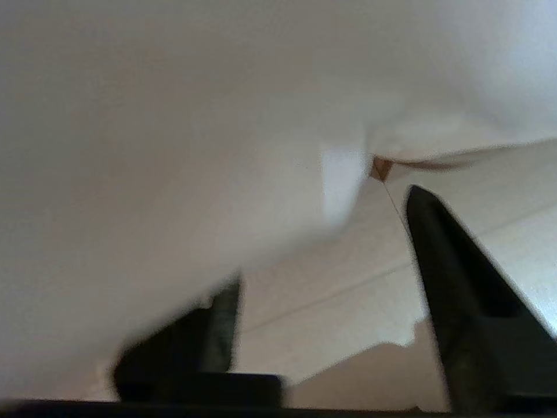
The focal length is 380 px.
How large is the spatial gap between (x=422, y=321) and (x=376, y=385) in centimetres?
11.1

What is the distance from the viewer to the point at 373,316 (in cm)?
53.8

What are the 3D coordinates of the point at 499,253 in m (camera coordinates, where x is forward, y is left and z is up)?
(0.540, -0.328, -0.066)

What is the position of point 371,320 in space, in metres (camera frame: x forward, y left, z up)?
(0.537, -0.136, -0.161)

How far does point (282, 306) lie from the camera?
55.4 cm

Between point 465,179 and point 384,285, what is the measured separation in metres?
0.21

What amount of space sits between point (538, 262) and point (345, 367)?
323mm

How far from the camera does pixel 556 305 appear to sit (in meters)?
0.52

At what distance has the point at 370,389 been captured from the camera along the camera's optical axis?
0.51m

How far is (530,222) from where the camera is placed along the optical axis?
54.9 centimetres

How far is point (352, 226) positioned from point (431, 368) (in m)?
0.23

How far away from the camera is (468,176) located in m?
0.58

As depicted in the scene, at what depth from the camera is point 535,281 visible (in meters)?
0.53

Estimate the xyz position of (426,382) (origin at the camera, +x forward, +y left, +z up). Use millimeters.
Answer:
(507, -206, -241)

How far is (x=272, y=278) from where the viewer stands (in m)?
0.56

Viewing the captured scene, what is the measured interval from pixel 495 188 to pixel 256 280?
395 millimetres

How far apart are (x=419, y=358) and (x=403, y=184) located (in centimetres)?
25.6

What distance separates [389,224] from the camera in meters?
0.57
